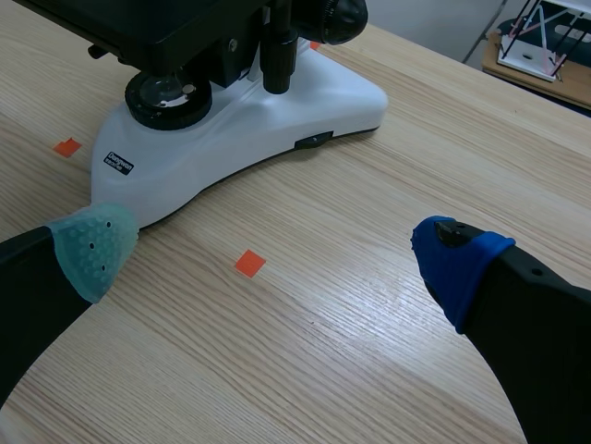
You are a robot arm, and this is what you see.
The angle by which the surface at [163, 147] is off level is 20°.
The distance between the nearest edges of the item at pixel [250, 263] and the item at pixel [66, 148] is 20 cm.
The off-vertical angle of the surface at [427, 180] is 90°.
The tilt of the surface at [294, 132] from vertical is 6°.
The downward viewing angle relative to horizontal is 59°.
